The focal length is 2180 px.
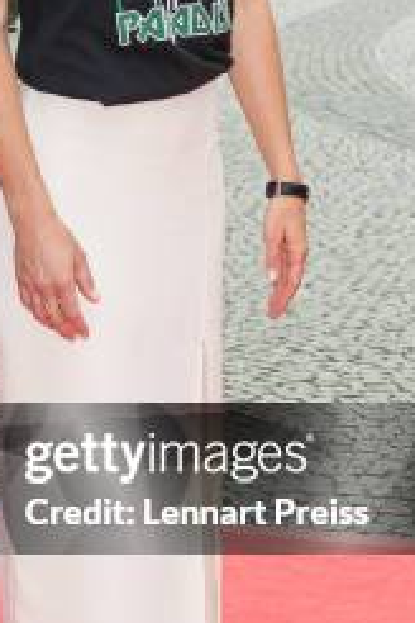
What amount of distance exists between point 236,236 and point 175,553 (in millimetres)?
5548

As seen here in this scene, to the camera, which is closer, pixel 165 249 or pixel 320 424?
pixel 165 249

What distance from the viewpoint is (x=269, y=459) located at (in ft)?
20.0

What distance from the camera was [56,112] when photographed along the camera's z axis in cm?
290

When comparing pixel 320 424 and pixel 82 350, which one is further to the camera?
pixel 320 424

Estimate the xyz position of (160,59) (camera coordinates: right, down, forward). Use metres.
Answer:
(-0.06, -0.34, 2.90)

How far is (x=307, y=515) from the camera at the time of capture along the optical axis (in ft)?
17.4

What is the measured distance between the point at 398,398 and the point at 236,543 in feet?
4.52

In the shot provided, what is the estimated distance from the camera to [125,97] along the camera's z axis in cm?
288

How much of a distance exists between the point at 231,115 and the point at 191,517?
30.9 ft

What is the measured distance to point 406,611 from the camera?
177 inches

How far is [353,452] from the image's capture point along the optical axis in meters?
5.73

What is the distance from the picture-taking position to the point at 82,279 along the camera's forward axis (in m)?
2.86

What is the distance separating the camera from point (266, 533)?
5.06 meters

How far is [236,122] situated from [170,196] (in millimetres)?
9042

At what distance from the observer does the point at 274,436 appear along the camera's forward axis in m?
5.92

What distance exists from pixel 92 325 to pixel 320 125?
28.6 feet

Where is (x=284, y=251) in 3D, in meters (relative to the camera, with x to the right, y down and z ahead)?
(0.12, -0.09, 3.27)

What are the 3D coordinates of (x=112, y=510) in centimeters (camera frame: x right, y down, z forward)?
(-13, 27, 301)

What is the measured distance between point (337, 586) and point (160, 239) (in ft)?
6.02
